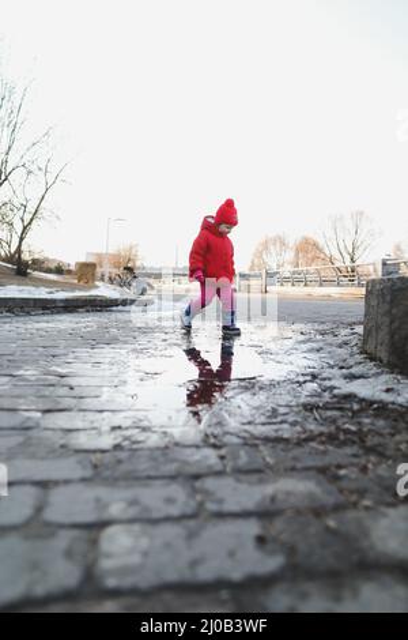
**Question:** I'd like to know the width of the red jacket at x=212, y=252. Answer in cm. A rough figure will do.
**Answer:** 29 centimeters.

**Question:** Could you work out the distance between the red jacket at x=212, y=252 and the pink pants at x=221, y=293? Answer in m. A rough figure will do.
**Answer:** 0.28 meters.

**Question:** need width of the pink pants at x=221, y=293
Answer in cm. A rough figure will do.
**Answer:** 26 centimeters.

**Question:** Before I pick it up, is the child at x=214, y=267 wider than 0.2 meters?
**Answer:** Yes.

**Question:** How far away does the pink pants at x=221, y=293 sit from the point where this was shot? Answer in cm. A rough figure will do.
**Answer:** 348 centimeters.

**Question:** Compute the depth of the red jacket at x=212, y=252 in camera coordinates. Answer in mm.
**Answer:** 3500 millimeters.

